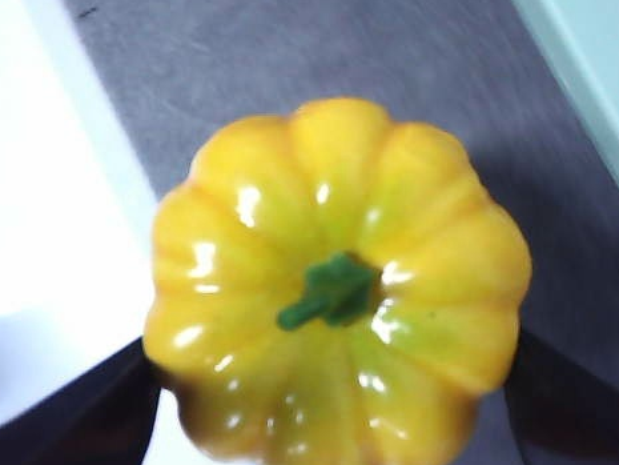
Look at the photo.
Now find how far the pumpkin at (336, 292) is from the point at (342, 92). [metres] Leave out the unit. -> 0.140
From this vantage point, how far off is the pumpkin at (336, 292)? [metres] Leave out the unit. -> 0.103
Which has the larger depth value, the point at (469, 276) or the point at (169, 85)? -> point at (169, 85)
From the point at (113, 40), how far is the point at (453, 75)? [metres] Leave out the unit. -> 0.138
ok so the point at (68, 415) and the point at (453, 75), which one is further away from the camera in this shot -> point at (453, 75)
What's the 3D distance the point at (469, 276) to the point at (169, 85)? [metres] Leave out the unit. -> 0.174
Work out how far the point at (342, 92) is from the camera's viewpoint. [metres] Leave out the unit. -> 0.227
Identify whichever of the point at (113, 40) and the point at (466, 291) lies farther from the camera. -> point at (113, 40)
